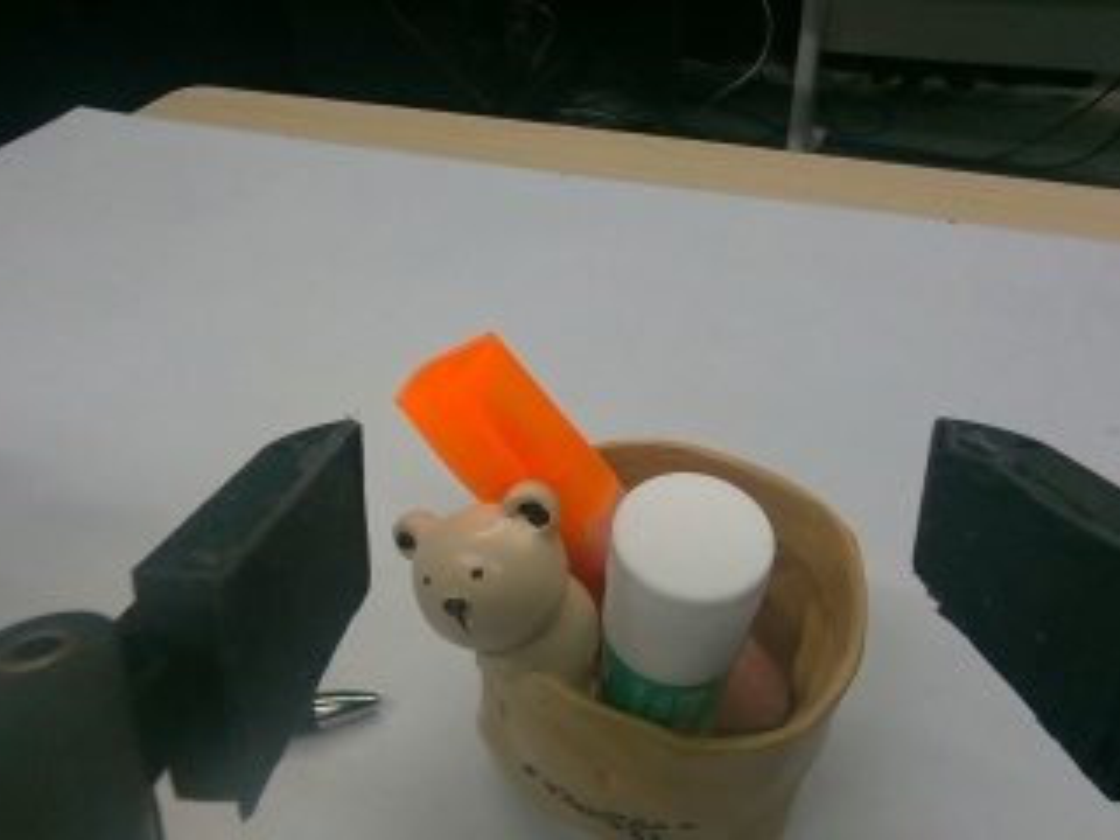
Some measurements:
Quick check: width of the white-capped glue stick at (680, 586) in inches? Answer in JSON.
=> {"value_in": 1}
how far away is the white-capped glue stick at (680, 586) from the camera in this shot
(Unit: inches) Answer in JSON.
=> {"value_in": 4}
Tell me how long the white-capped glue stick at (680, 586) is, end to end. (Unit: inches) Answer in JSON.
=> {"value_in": 2}
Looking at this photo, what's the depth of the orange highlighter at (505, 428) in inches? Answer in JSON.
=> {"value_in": 5}
